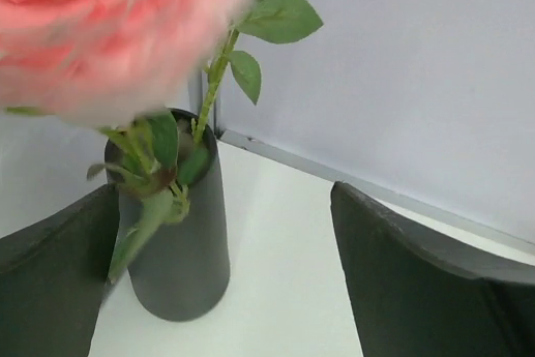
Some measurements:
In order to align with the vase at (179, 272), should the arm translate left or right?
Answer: Left.
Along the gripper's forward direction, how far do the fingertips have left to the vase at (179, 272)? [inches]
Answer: Approx. 1.6 inches.
